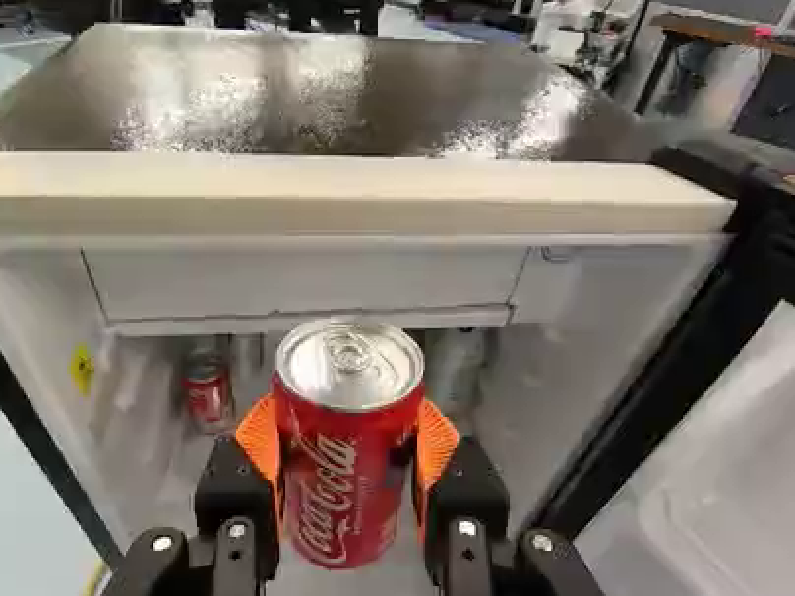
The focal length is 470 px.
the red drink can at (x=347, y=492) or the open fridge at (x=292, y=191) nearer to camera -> The red drink can sits closer.
